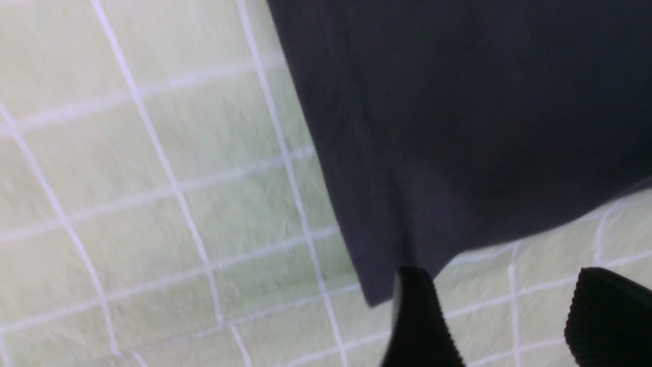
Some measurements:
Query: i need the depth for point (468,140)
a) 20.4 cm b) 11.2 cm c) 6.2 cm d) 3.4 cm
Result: a)
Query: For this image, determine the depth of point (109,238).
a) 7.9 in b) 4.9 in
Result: a)
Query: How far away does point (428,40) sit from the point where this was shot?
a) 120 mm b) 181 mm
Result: b)
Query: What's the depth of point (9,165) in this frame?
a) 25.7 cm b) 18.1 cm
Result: b)
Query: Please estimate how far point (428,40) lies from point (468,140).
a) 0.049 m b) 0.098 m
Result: a)
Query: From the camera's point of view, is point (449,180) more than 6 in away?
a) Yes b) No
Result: a)
